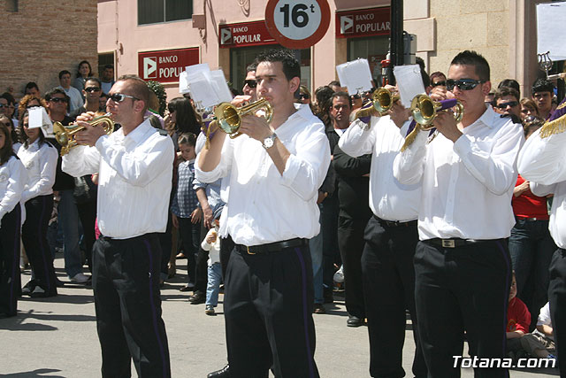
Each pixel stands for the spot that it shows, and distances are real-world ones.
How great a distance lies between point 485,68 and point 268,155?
1510 mm

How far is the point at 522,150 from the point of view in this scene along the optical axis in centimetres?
488

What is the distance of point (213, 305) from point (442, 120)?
462 centimetres

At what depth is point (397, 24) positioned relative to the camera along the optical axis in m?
10.8

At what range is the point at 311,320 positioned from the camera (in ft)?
15.7

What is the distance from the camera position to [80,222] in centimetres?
1217

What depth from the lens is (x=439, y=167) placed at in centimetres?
520

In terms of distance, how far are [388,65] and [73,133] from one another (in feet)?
19.2

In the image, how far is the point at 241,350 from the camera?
4.77m

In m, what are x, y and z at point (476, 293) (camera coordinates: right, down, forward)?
(1.14, 0.61, 4.94)

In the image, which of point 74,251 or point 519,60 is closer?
point 74,251

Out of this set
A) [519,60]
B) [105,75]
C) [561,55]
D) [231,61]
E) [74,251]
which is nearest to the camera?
[561,55]

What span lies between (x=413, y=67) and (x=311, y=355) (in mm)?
1960

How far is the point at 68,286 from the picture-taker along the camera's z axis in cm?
1064

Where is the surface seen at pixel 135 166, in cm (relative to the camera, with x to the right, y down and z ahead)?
(-94, -14, 538)

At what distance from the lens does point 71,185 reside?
1075 centimetres

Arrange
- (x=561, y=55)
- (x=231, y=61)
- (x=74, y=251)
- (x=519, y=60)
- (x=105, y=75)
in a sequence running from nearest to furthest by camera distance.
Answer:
(x=561, y=55) → (x=74, y=251) → (x=519, y=60) → (x=105, y=75) → (x=231, y=61)

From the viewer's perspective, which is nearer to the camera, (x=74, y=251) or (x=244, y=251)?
(x=244, y=251)

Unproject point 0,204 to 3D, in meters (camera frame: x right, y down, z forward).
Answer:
(-2.94, 0.17, 8.74)

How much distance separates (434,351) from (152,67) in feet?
69.3

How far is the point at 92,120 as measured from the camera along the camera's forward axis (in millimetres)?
5648

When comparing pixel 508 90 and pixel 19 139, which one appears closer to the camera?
pixel 508 90

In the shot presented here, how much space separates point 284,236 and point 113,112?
1719 millimetres
